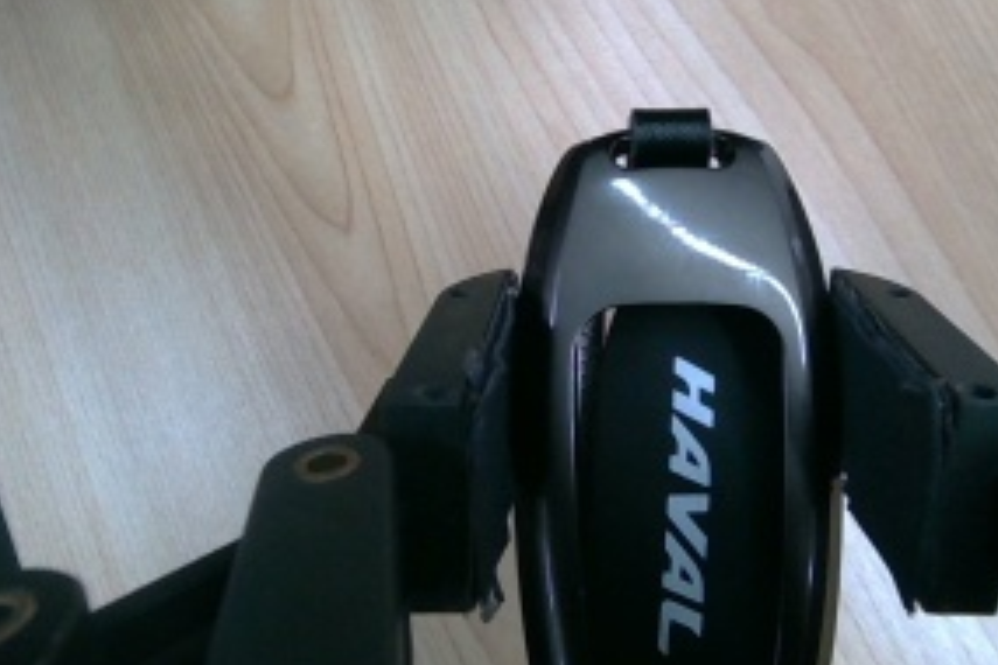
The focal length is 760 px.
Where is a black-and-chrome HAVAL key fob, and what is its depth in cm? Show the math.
Position in the image: (677, 519)
Edges: (520, 407), (821, 407)
Apparent size = 821 - 520 = 301 px
True size ≈ 3.3 cm
Depth = focal length × true size / apparent size = 760 × 3.3 / 301 = 8.3 cm
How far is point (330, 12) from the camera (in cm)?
19.9
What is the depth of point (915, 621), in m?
0.17
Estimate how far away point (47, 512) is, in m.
0.18
